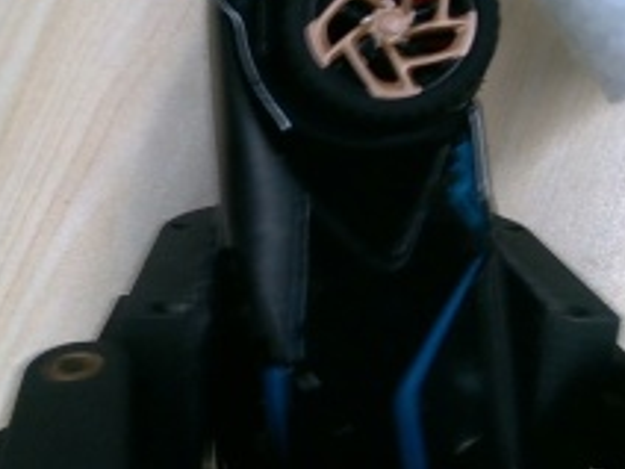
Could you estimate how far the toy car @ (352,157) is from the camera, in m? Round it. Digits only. 0.07
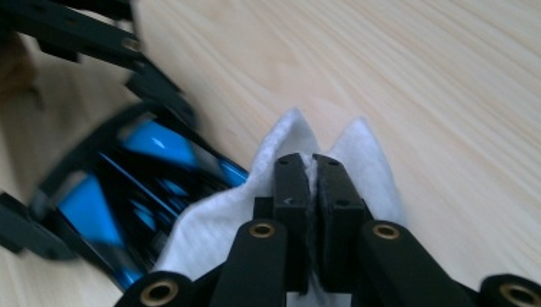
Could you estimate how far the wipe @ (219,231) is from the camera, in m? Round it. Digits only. 0.09
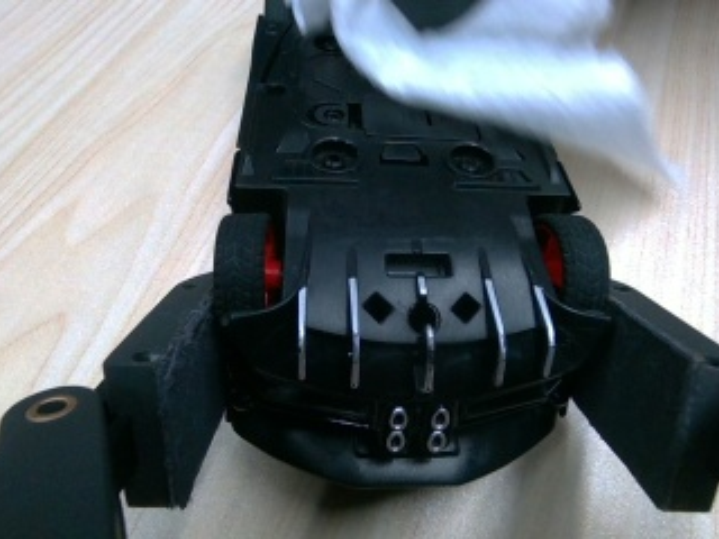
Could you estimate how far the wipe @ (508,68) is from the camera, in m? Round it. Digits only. 0.10
